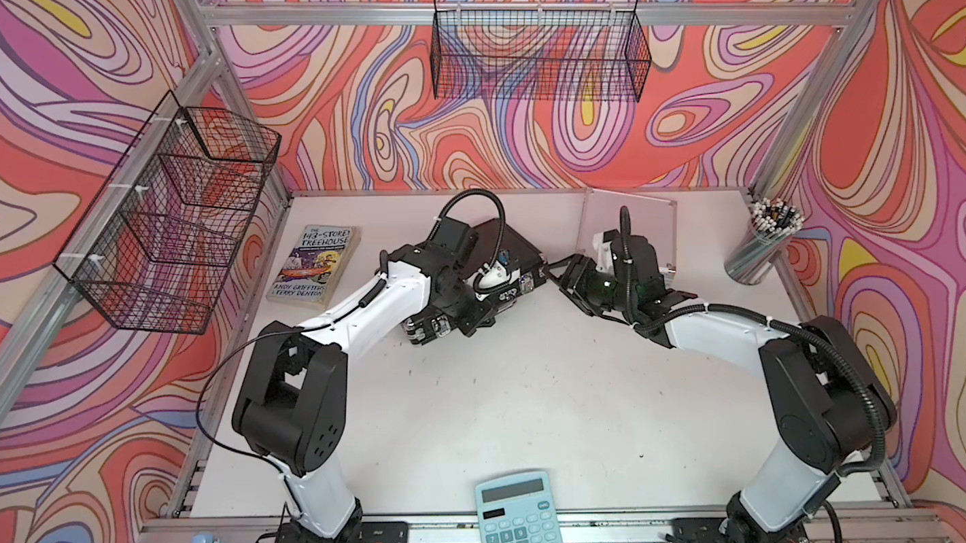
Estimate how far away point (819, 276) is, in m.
1.04
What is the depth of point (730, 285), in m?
1.06
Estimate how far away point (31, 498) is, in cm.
59.4
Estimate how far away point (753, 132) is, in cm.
114.5
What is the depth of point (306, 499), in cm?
55.8
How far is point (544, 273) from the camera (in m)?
0.89
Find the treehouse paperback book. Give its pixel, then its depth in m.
(317, 262), 1.054 m
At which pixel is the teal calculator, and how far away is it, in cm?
(519, 533), 74.2 cm
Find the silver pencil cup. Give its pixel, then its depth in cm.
(773, 223), 92.6 cm
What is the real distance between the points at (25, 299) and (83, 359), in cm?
12.0
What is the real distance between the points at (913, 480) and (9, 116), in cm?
137.7
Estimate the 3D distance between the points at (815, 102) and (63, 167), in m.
1.30
